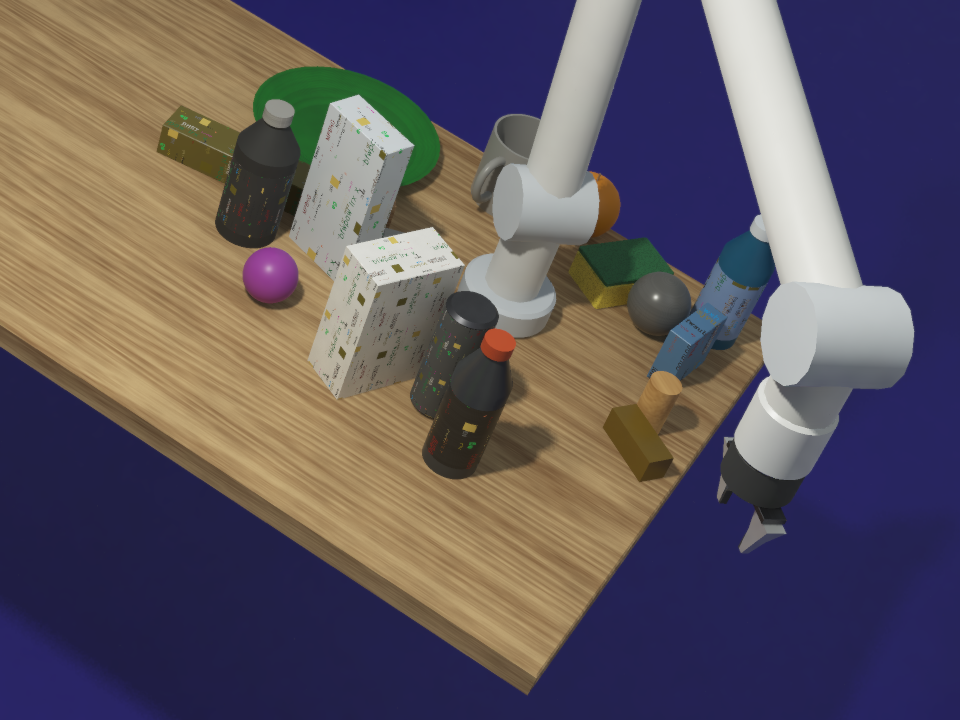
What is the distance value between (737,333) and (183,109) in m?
0.657

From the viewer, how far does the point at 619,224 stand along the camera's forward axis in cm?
347.6

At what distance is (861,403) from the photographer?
330.9 cm

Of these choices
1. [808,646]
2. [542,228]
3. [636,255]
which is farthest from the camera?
[808,646]

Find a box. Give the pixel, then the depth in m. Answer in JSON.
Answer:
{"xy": [383, 311], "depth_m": 1.733}

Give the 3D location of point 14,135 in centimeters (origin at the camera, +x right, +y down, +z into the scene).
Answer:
(-49.2, -23.7, 193.5)

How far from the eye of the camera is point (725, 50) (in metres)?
1.496

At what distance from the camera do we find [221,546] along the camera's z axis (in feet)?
8.585

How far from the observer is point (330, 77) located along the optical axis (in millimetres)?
2155

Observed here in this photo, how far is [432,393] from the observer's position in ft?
5.888

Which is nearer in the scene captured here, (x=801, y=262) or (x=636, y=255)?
(x=801, y=262)

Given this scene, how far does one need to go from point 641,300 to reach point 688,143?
1.829m

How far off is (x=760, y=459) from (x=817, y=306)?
15.2cm

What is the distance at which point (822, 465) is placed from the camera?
3151mm

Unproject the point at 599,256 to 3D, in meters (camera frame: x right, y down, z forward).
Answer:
(0.132, -0.115, 2.028)

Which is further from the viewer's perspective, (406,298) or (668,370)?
(668,370)

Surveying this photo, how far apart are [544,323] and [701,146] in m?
1.886

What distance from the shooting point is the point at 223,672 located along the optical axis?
2.462 metres
